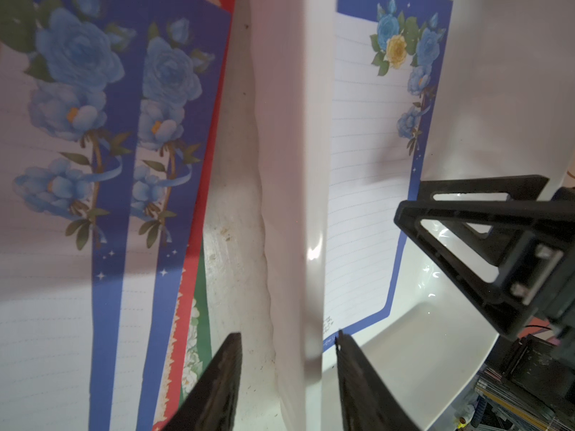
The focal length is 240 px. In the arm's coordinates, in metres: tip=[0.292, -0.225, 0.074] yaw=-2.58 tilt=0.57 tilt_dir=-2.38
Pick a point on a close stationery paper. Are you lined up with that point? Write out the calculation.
Close stationery paper: pixel (390, 35)
Where the gripper would land: (234, 271)
Offset right in the image ≈ 0.107 m
Offset up in the image ≈ 0.123 m
Image right, in the arm's axes = (cos(yaw), sin(yaw)) = (cos(-2.58), sin(-2.58)) = (-0.846, -0.533)
Image up, in the arm's axes = (-sin(yaw), cos(yaw)) = (0.533, -0.846)
Move = offset right × image right + offset up × image up = 0.107 × (-0.846, -0.533) + 0.123 × (0.533, -0.846) = (-0.025, -0.161) m
New position = tip + move = (0.292, -0.225) + (-0.025, -0.161) = (0.267, -0.386) m
Distance to move = √((-0.025)² + (-0.161)²) = 0.163 m
Lined up (within 0.02 m)? 0.163 ≥ 0.02, so no
